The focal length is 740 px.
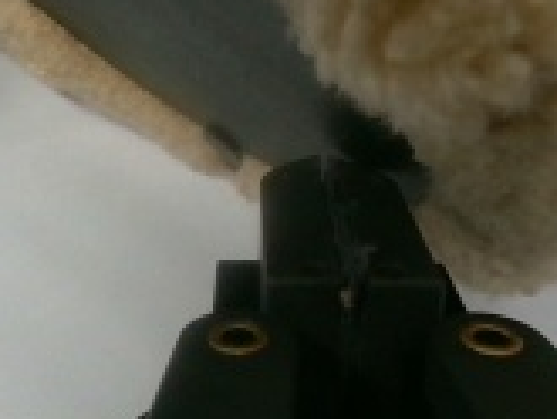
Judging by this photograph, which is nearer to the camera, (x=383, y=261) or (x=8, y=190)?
(x=383, y=261)

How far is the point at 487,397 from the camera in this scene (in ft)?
0.215

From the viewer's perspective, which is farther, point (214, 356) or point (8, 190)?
point (8, 190)

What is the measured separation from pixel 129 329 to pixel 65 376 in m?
0.015

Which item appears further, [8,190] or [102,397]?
[8,190]

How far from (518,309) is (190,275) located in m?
0.066

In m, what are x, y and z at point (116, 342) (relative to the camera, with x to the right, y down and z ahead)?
(-0.032, 0.027, 0.146)

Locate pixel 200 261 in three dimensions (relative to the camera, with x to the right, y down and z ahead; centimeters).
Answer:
(-1.6, 1.1, 15.5)

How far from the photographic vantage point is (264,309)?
7.9 cm

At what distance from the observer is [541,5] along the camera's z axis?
6.3 cm

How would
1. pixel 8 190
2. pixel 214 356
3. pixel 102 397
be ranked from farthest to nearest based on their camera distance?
1. pixel 8 190
2. pixel 102 397
3. pixel 214 356

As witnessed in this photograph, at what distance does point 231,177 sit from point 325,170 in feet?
0.222

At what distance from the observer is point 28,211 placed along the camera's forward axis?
159mm

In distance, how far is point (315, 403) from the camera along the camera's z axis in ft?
0.268

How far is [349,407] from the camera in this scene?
82 millimetres

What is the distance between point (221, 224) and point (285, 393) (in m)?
0.096

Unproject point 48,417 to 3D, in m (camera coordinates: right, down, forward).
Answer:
(-0.044, 0.040, 0.140)

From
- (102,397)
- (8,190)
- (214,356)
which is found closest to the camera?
(214,356)

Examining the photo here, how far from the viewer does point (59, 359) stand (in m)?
0.145

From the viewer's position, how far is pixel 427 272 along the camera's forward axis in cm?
7.7

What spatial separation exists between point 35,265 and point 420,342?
0.330ft

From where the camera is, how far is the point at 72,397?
141mm
